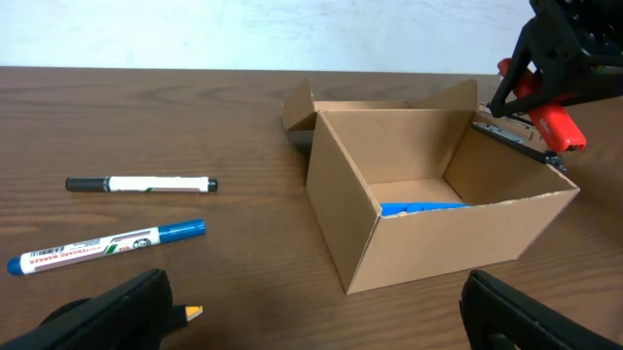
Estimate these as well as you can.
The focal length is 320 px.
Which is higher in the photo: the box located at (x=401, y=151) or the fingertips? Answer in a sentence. The box located at (x=401, y=151) is higher in the photo.
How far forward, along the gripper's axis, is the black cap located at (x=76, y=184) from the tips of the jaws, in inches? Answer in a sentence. The forward offset of the black cap located at (x=76, y=184) from the gripper's fingertips along the gripper's axis is 7.7 in.
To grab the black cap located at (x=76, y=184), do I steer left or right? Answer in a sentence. To grasp the black cap located at (x=76, y=184), the jaws have to slide left.
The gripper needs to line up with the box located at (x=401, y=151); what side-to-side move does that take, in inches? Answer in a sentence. To be in line with the box located at (x=401, y=151), the fingertips should slide 3.9 in right.
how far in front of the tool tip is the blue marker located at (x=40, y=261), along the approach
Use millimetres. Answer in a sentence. In the pointing direction, the distance still to close between the jaws and the blue marker located at (x=40, y=261) is 112 mm.
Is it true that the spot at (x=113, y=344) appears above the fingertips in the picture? No.
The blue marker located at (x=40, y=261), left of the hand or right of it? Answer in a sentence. With respect to the fingers, the blue marker located at (x=40, y=261) is located on the left.
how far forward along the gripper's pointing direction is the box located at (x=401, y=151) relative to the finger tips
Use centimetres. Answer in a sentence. Depth-wise, along the approach, the box located at (x=401, y=151) lies in front of the fingers by 26.7 cm.
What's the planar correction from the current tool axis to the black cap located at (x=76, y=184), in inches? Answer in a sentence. The in-plane displacement from the gripper axis to the black cap located at (x=76, y=184) amounts to 9.0 in left and 2.7 in down.
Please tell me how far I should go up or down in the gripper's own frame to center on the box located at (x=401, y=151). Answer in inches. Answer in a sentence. The TCP, moving up or down in the end effector's frame to center on the box located at (x=401, y=151), needs to go 2.5 in down.
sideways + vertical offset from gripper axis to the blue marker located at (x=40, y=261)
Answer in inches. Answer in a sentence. The alignment correction needed for the blue marker located at (x=40, y=261) in gripper coordinates is 8.1 in left and 3.5 in down.
